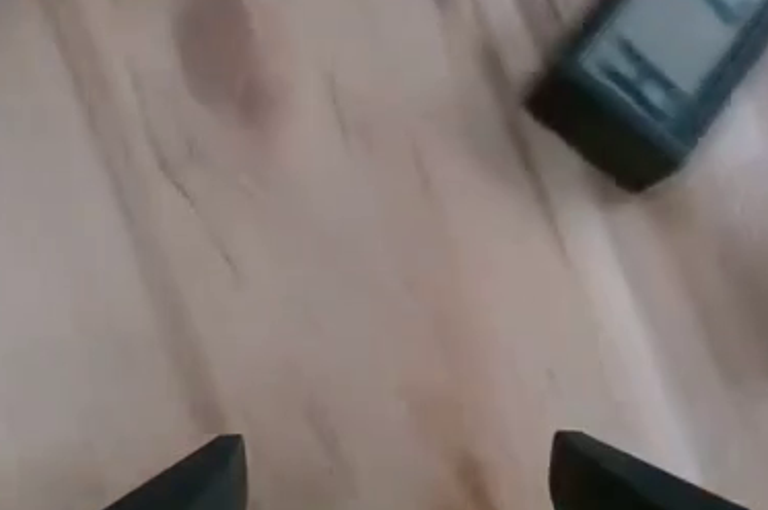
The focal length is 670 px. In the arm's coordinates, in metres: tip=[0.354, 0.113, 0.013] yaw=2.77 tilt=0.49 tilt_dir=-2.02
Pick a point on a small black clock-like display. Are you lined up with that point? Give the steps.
Small black clock-like display: pixel (635, 87)
Where the gripper would land: (397, 452)
Gap right in the image ≈ 0.047 m
Gap up in the image ≈ 0.073 m
Image right, in the arm's axes = (cos(yaw), sin(yaw)) = (cos(2.77), sin(2.77)) = (-0.932, 0.363)
Image up, in the arm's axes = (-sin(yaw), cos(yaw)) = (-0.363, -0.932)
Move = gap right * image right + gap up * image up = 0.047 * (-0.932, 0.363) + 0.073 * (-0.363, -0.932) = (-0.070, -0.051) m
Target = tip + move = (0.354, 0.113) + (-0.070, -0.051) = (0.284, 0.062) m
Distance to move = sqrt((-0.070)^2 + (-0.051)^2) = 0.087 m
Lined up (within 0.02 m)? 0.087 >= 0.02, so no
